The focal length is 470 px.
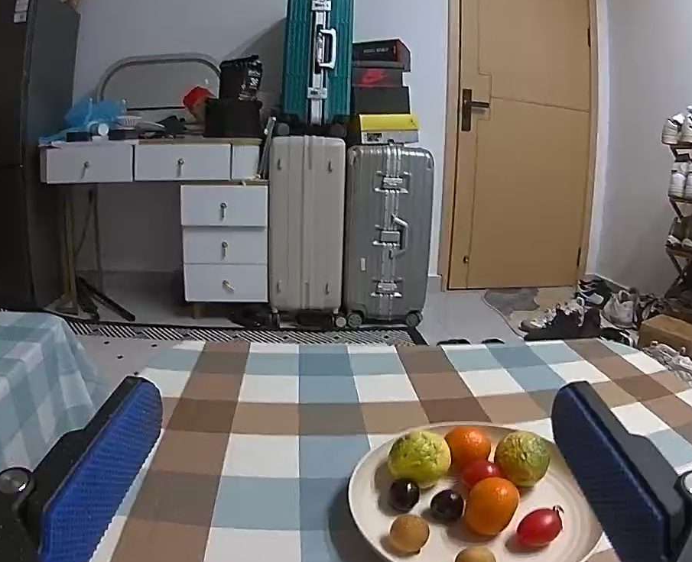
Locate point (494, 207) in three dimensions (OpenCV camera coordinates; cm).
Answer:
(90.6, -44.4, 275.5)

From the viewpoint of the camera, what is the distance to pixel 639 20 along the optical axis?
2.219 metres

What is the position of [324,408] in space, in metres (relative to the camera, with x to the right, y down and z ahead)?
(-0.025, 0.148, 0.529)

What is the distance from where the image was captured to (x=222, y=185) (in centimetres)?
188.8

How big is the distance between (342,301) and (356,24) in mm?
1532

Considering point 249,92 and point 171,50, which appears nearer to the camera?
point 249,92

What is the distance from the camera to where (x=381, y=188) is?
1946 mm

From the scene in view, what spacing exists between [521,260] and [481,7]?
1618 millimetres

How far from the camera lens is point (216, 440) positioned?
0.448 m

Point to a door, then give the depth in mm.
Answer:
(517, 124), 2640 mm

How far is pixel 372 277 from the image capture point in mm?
2042

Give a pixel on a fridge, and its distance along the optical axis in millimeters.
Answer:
[1, 147], 1698 millimeters

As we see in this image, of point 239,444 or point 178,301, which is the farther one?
point 178,301

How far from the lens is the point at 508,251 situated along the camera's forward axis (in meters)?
2.850

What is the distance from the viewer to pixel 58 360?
2.854 ft

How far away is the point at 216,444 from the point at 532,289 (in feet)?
9.159

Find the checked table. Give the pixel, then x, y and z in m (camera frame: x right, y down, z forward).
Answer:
(255, 499), at (-0.078, 0.189, 0.369)

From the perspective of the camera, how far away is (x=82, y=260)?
2.348 meters

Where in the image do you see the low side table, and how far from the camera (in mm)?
(10, 369), 688 mm

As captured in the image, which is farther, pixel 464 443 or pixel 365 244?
pixel 365 244

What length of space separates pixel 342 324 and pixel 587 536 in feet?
5.899
